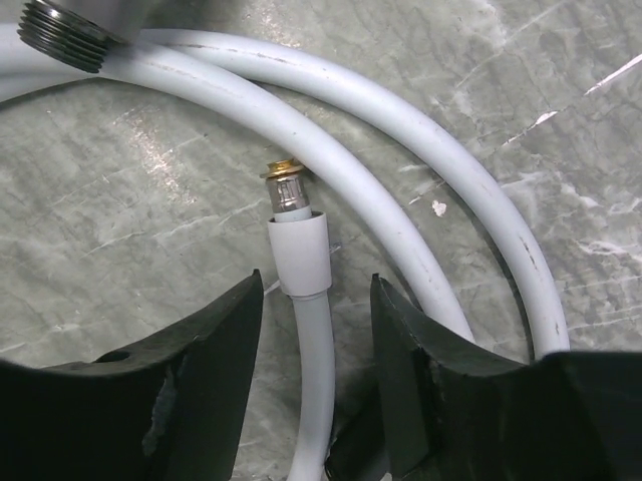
[INFO] farther from lens, the surface at <265, 157> or the surface at <70, 401>: the surface at <265, 157>
[INFO] the surface at <341, 463> distance from lens: 16.4cm
[INFO] viewer distance to the surface at <344, 370>: 17.3cm
